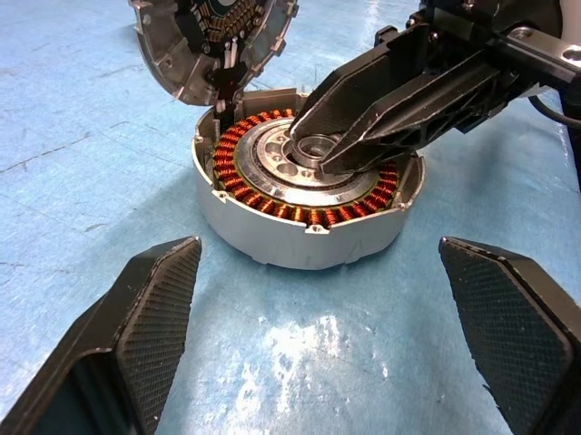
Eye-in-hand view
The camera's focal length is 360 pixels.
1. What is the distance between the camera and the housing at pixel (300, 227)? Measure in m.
About 0.113 m.
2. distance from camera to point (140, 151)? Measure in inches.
About 6.8 in.
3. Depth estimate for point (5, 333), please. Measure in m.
About 0.108 m.
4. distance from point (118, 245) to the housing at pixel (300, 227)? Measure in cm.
About 7.2 cm.
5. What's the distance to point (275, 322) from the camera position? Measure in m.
About 0.122 m.
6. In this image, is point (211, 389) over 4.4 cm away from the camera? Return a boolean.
True
